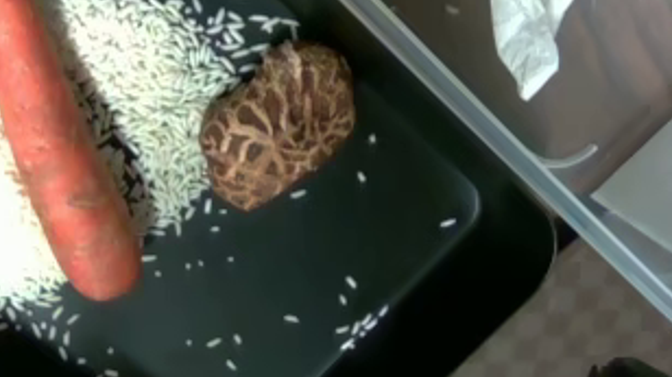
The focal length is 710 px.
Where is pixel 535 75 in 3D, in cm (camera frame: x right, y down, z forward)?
(7.0, -4.1, 26.0)

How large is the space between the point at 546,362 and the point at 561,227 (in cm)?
7.6

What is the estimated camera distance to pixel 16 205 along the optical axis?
0.243 m

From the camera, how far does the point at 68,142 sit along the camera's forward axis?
0.217 metres

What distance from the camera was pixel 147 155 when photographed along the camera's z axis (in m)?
0.250

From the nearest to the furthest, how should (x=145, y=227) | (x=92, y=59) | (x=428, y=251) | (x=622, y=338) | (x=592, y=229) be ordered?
(x=592, y=229) < (x=92, y=59) < (x=145, y=227) < (x=428, y=251) < (x=622, y=338)

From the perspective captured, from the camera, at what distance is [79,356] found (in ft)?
0.903

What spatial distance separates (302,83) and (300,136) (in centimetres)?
1.8

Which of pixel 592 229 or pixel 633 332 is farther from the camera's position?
pixel 633 332

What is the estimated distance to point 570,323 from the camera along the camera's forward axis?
344 millimetres

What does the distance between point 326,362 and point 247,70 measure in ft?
0.444

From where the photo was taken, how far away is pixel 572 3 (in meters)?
0.278

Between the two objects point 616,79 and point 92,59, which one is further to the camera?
point 616,79

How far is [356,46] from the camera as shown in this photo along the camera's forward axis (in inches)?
9.73

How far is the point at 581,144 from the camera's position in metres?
0.305

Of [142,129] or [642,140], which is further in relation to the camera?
[642,140]

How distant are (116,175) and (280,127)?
0.064 meters

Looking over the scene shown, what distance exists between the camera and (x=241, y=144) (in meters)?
0.237

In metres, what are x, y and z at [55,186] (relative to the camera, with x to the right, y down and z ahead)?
(-0.090, -0.001, 0.217)

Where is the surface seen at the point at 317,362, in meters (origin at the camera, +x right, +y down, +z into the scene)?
(-0.009, 0.075, 0.311)

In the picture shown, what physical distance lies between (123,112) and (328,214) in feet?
0.295

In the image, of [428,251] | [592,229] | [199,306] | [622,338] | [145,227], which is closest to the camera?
[592,229]

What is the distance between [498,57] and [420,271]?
94 millimetres
